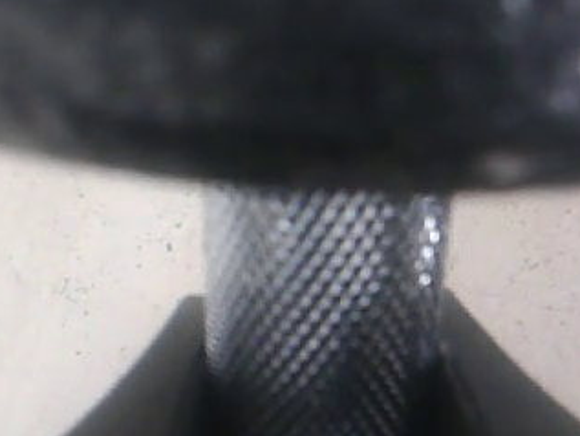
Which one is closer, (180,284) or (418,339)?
(418,339)

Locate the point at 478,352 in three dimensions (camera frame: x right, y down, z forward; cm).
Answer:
(2.3, 1.6, 10.9)

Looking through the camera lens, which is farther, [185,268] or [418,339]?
[185,268]

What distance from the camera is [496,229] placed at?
194mm

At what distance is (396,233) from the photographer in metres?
0.099

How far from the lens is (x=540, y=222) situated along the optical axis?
0.191 metres

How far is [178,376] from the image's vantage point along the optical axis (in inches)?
4.09

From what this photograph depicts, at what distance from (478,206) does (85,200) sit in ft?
0.327

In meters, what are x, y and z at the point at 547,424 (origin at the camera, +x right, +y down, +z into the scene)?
(0.026, 0.021, 0.092)

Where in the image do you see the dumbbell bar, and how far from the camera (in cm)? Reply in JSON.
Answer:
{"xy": [319, 378], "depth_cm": 10.2}

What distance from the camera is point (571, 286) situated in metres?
0.189

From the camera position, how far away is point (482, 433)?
0.090 m

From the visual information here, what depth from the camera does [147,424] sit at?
92mm

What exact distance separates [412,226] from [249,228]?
18 millimetres

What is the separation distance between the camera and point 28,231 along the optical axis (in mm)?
237

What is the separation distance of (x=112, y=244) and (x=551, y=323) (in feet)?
0.353
